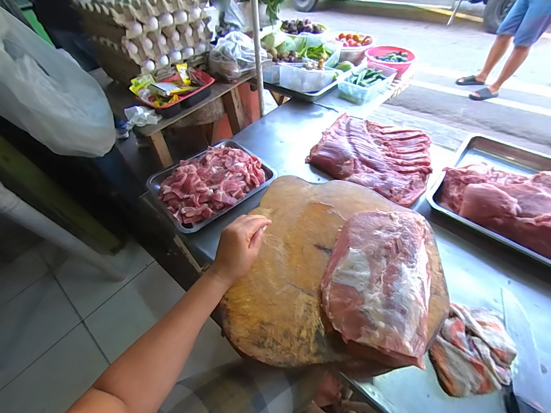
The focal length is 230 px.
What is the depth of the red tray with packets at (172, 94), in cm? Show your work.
Endpoints: (140, 102), (214, 78)
Physical span ≈ 23.8 cm
Apparent span = √((214 − 140)² + (102 − 78)²) = 78 px
Distance = focal length × physical span ÷ apparent span = 230 × 23.8 ÷ 78 = 70.2 cm
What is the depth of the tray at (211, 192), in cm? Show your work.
Endpoints: (168, 216), (259, 158)
Physical span ≈ 30.4 cm
Apparent span = √((259 − 168)² + (216 − 158)²) = 108 px
Distance = focal length × physical span ÷ apparent span = 230 × 30.4 ÷ 108 = 64.7 cm
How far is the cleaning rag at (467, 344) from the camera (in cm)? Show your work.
Endpoints: (457, 303), (457, 397)
Physical span ≈ 16.4 cm
Apparent span = 397 − 303 = 94 px
Distance = focal length × physical span ÷ apparent span = 230 × 16.4 ÷ 94 = 40.1 cm
